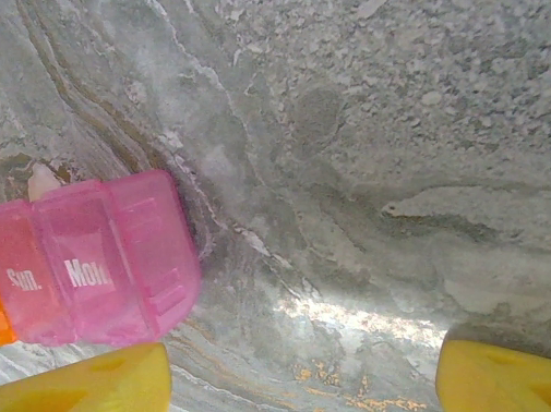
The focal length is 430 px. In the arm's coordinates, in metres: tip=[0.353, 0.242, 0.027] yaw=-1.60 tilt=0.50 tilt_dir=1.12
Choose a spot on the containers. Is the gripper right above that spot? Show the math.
Containers: pixel (83, 265)
Spot straight below the gripper: (327, 333)
Gap right in the picture: about -0.052 m
Gap up in the picture: about 0.019 m
Picture right, in the arm's axes = (cos(yaw), sin(yaw)) = (cos(-1.60), sin(-1.60)) = (-0.029, -1.000)
Picture up, in the arm's axes = (-sin(yaw), cos(yaw)) = (1.000, -0.029)
Move = gap right * picture right + gap up * picture up = -0.052 * (-0.029, -1.000) + 0.019 * (1.000, -0.029) = (0.021, 0.051) m
Goal = tip + move = (0.353, 0.242) + (0.021, 0.051) = (0.374, 0.293) m
Length of the move = sqrt(0.021^2 + 0.051^2) = 0.055 m
Lined up (within 0.02 m)? 0.055 >= 0.02, so no
